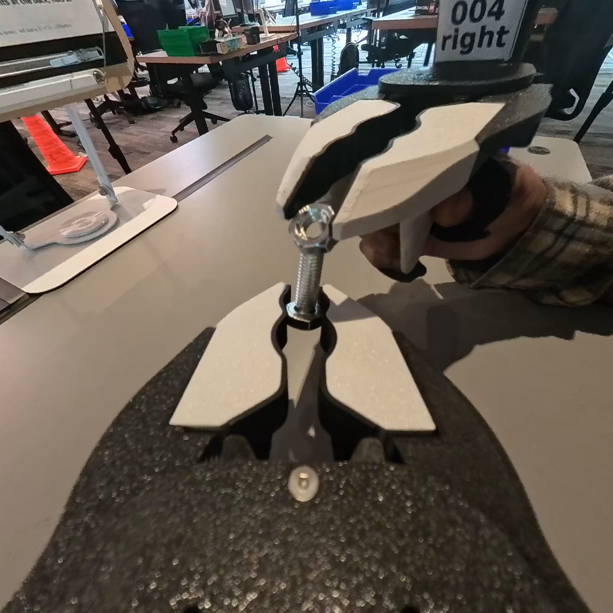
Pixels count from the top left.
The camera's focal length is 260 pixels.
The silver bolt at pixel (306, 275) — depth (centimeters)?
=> 10.4 cm
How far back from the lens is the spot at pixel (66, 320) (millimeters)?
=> 270 mm
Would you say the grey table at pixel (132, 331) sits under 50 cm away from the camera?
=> Yes
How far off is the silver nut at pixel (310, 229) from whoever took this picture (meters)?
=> 0.091 m
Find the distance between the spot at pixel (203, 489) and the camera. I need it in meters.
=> 0.048 m
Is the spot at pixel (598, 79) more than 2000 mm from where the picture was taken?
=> Yes
